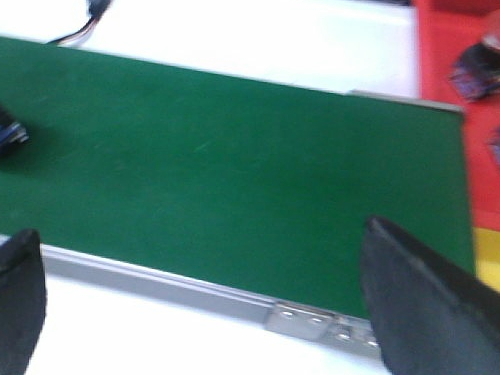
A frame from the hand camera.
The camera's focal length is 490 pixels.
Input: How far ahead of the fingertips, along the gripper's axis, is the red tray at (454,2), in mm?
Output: Around 373 mm.
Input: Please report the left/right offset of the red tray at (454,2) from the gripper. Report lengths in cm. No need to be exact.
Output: Right by 24 cm.
